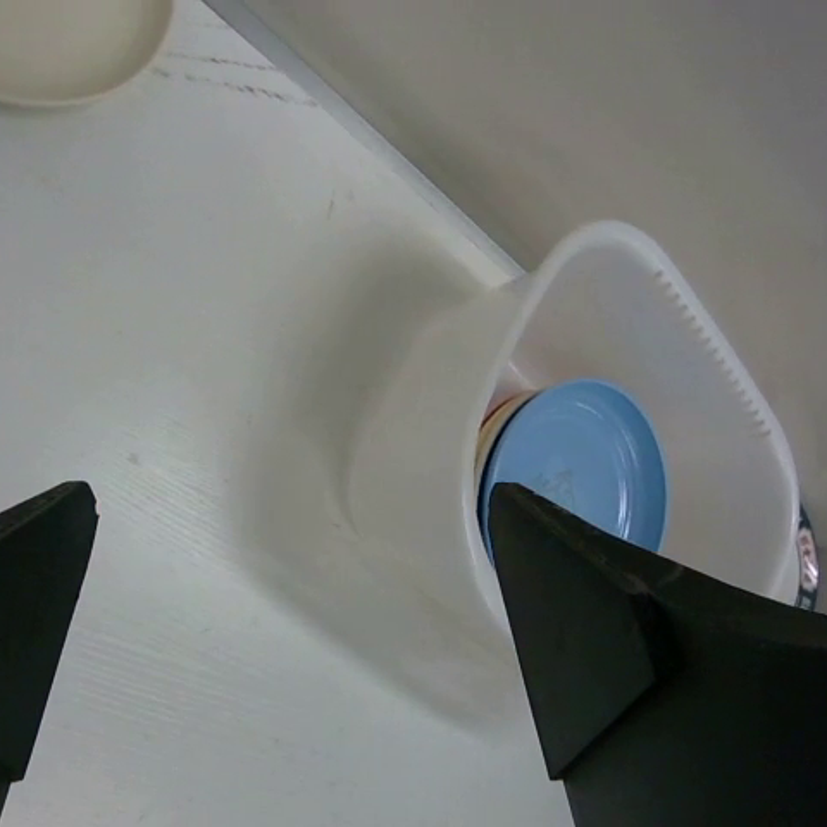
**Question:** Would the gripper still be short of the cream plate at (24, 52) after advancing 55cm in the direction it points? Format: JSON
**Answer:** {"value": false}

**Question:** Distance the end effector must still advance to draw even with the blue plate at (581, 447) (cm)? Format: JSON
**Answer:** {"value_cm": 23.9}

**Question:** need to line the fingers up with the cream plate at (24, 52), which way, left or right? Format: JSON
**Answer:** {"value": "left"}

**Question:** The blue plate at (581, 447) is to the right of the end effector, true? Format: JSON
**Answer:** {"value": true}

